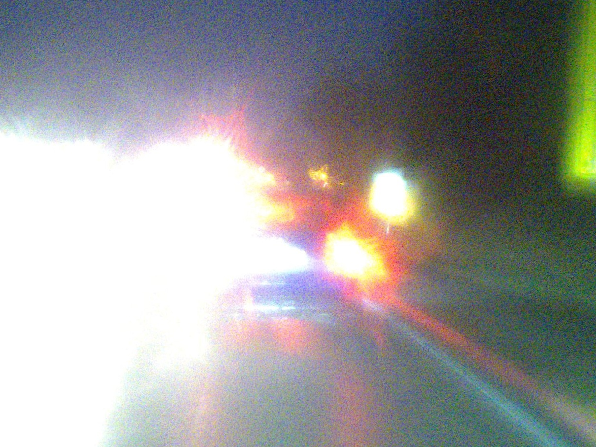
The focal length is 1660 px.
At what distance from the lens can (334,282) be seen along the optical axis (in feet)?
55.1

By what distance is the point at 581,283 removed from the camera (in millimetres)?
29135

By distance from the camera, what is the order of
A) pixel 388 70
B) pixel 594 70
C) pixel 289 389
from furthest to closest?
1. pixel 388 70
2. pixel 594 70
3. pixel 289 389

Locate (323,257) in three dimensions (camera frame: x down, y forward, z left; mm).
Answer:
(340, 16734, -258)

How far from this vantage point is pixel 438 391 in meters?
14.0

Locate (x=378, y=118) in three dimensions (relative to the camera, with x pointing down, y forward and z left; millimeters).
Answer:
(-4035, 63829, -3089)

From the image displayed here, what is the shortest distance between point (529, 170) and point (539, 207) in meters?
0.67

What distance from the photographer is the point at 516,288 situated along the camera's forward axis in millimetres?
29249

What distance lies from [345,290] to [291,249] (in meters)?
0.69

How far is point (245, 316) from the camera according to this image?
16807 millimetres

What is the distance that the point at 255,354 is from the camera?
16821 mm

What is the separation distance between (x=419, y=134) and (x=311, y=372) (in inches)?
1878

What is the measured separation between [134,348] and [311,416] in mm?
5750

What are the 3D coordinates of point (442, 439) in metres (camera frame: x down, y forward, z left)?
(1.43, 11.03, -0.96)

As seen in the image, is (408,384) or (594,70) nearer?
(408,384)

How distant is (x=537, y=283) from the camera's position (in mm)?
28956

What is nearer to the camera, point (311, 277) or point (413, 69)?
point (311, 277)

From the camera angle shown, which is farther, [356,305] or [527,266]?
[527,266]

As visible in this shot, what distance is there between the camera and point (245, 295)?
1673cm

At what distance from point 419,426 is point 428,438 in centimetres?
51

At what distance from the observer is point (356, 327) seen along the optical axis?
55.1 ft

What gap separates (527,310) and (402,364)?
500 inches

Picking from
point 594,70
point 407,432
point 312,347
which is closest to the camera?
point 407,432
